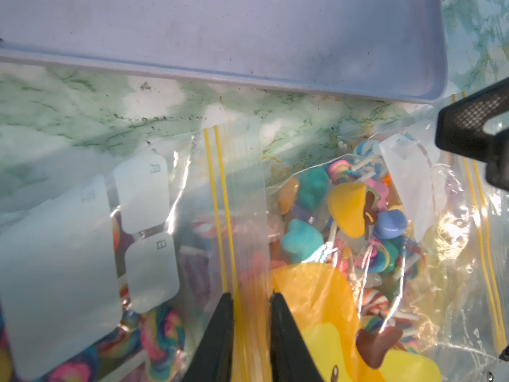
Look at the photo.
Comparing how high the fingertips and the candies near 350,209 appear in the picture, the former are lower.
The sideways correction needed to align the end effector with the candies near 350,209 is 2.2 in to the right.
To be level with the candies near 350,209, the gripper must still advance 1.7 in.
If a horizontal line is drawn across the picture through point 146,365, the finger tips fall above it.
